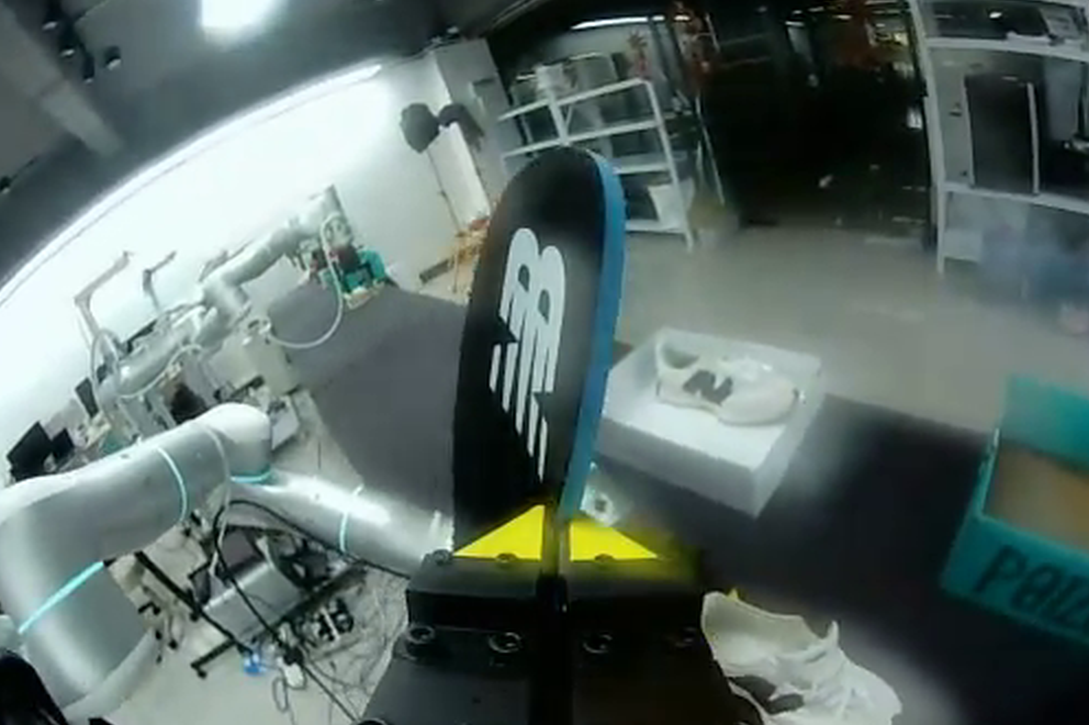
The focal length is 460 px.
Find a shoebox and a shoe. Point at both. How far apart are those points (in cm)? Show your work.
Shoebox: at (688, 449), depth ≈ 65.2 cm
Shoe: at (741, 389), depth ≈ 78.1 cm
Difference in the image plane ≈ 15.1 cm
Depth difference = 78.1 − 65.2 = 12.9 cm
Straight-line distance = √(difference in the image plane² + depth difference²) = √(15.1² + 12.9²) = 19.9 cm
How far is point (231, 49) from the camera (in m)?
2.825
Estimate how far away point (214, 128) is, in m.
2.988
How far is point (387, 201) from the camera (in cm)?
427.7
